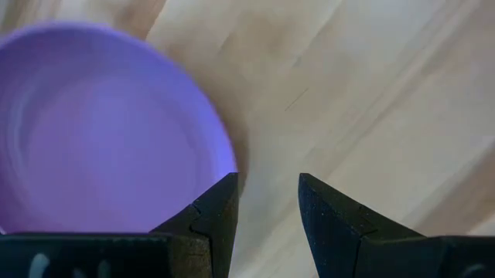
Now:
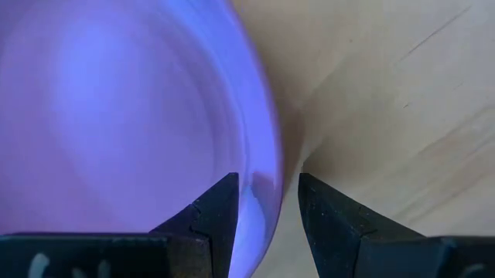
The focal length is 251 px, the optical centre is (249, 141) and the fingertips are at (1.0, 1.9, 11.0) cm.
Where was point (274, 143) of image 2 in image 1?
[231, 156]
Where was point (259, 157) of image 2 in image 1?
[223, 165]
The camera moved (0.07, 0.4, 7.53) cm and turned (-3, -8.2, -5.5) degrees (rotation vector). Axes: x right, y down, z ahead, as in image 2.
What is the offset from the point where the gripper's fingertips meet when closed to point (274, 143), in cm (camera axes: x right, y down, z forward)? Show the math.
Match in image 1: (231, 156)
Lens distortion: small
Without the rotation = (231, 156) rotated by (3, 8.2, 5.5) degrees = (266, 143)
Shift in x = 266 − 274 = -8 px, too small to triangulate
Estimated depth ≈ 10.0 cm
Right of the camera = (x − centre x) × depth / focal length = (274 − 249) × 10.0 / 251 = 1.0 cm
Down from the camera = (y − centre y) × depth / focal length = (143 − 141) × 10.0 / 251 = 0.1 cm
From the fingertips = (right, down, depth) − fingertips = (1.0, 0.1, 10.0) − (1.0, 1.9, 11.0) = (0.0, -1.8, -1.0) cm
Between the fingers? no
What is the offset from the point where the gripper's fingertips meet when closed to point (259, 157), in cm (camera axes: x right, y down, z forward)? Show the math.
Match in image 1: (223, 165)
Lens distortion: small
Without the rotation = (223, 165) rotated by (3, 8.2, 5.5) degrees = (257, 151)
Shift in y = 151 − 157 = -6 px, too small to triangulate
Estimated depth ≈ 10.6 cm
Right of the camera = (x − centre x) × depth / focal length = (259 − 249) × 10.6 / 251 = 0.4 cm
Down from the camera = (y − centre y) × depth / focal length = (157 − 141) × 10.6 / 251 = 0.7 cm
From the fingertips = (right, down, depth) − fingertips = (0.4, 0.7, 10.6) − (1.0, 1.9, 11.0) = (-0.6, -1.2, -0.4) cm
Between the fingers? maybe
